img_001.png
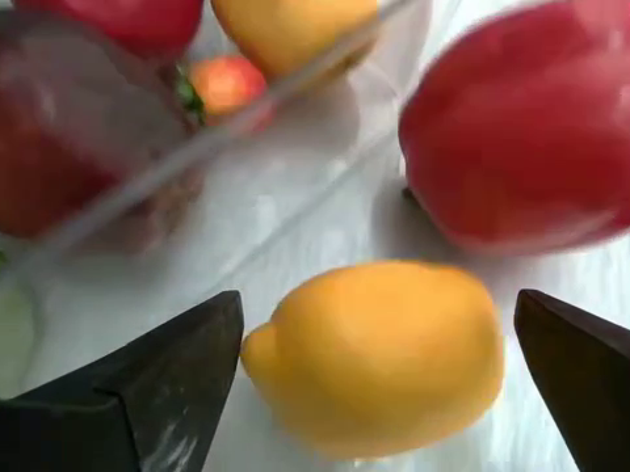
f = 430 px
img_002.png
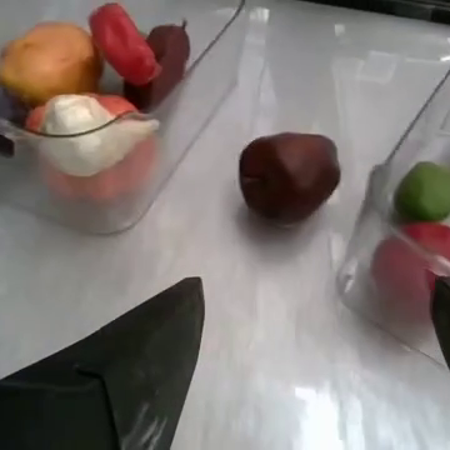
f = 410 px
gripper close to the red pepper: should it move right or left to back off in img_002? Right
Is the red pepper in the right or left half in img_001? Right
